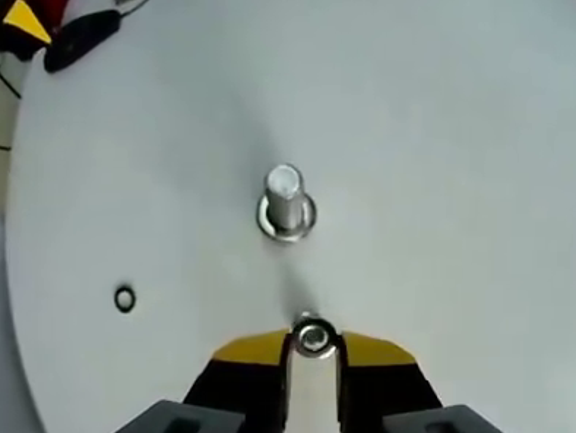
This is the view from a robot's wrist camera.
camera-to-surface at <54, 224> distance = 21 cm
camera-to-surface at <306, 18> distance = 27 cm
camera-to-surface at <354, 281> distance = 19 cm
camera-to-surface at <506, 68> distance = 25 cm
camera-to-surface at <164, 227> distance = 20 cm
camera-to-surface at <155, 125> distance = 23 cm
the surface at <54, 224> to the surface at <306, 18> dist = 30 cm
